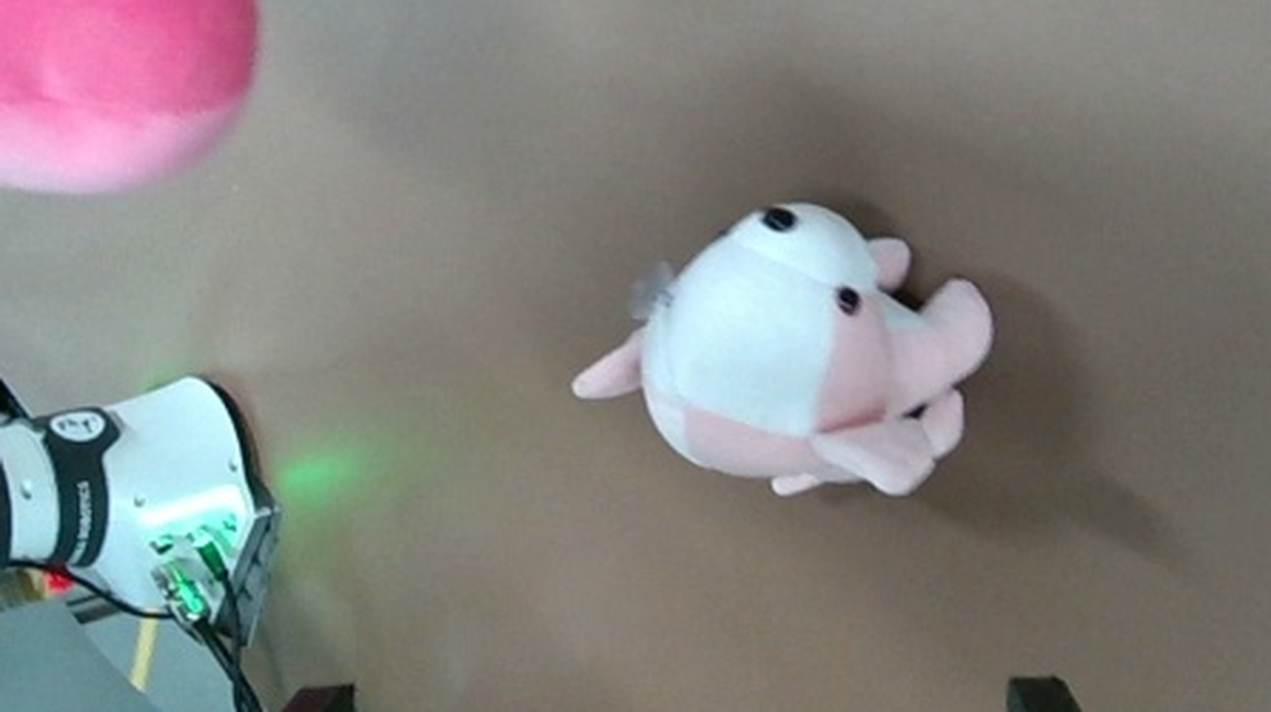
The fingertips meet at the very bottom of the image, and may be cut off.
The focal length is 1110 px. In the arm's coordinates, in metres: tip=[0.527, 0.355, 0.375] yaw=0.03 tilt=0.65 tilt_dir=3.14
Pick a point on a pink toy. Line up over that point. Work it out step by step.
Pink toy: pixel (779, 363)
Spot straight below the gripper: (1258, 364)
Gap right in the picture ≈ -0.139 m
Gap up in the picture ≈ 0.009 m
Picture right, in the arm's axes = (cos(yaw), sin(yaw)) = (cos(0.03), sin(0.03)) = (1.000, 0.030)
Picture up, in the arm's axes = (-sin(yaw), cos(yaw)) = (-0.030, 1.000)
Move = gap right · picture right + gap up · picture up = -0.139 · (1.000, 0.030) + 0.009 · (-0.030, 1.000) = (-0.139, 0.005) m
New position = tip + move = (0.527, 0.355) + (-0.139, 0.005) = (0.388, 0.360) m
Distance to move = √((-0.139)² + 0.005²) = 0.139 m
Already lined up (within 0.02 m)? 0.139 ≥ 0.02, so no
